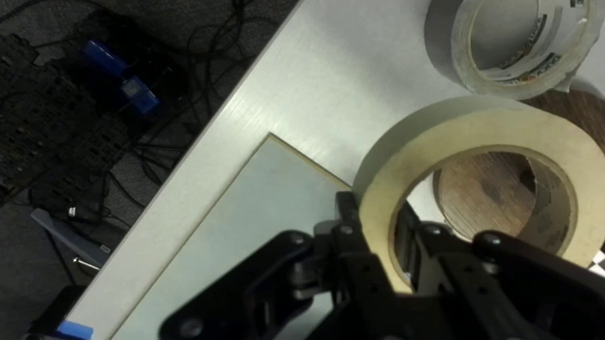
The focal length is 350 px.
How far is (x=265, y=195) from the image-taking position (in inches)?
13.46

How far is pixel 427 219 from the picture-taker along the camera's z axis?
1.223 feet

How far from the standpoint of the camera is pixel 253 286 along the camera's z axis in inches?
3.80

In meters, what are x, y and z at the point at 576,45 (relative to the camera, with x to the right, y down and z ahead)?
(0.188, -0.086, 0.239)

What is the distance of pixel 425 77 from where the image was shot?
297 mm

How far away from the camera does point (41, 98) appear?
60.9cm

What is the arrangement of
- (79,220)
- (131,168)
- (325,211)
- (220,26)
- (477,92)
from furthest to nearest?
(79,220), (131,168), (220,26), (325,211), (477,92)

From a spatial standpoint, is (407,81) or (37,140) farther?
(37,140)

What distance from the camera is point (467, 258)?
4.01 inches

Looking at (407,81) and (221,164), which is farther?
(221,164)

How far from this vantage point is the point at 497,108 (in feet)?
0.42

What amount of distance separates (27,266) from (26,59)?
1.20 meters

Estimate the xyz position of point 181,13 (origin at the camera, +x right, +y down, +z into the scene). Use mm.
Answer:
(-334, -431, 950)

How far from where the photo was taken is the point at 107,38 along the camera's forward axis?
0.89 m

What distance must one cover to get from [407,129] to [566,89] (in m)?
0.19

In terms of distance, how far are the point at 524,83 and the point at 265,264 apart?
24.2 centimetres

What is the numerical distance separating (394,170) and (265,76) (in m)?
0.18
